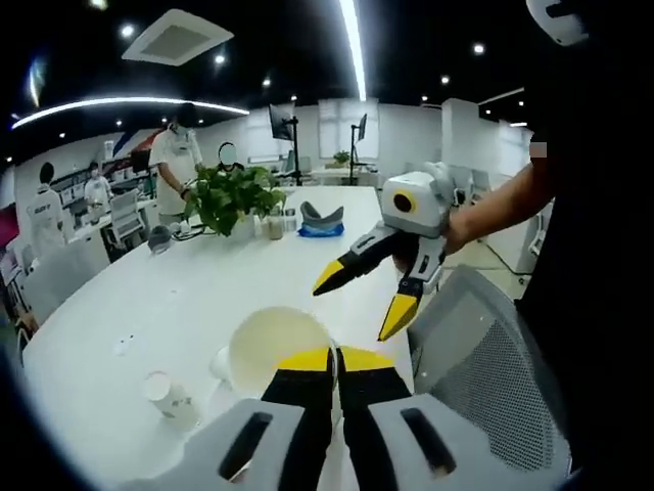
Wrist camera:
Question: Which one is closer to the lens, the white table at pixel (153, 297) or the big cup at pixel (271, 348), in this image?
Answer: The big cup.

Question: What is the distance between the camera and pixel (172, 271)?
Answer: 59 centimeters.

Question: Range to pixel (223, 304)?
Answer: 46 centimeters.

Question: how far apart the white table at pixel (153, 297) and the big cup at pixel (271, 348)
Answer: 60 centimeters.

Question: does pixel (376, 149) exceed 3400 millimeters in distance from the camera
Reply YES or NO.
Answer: YES.

